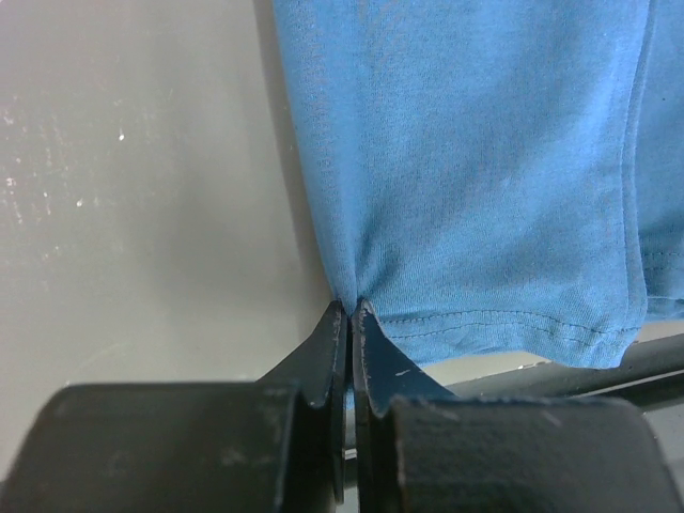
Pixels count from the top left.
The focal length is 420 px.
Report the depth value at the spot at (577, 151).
Around 14.5 cm

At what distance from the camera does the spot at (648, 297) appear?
Around 17.1 cm

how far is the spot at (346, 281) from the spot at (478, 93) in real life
Around 7.5 cm

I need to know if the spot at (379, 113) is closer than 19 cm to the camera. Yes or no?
Yes

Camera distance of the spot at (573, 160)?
Around 14.6 cm

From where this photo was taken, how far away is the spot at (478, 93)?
Around 13.5 cm

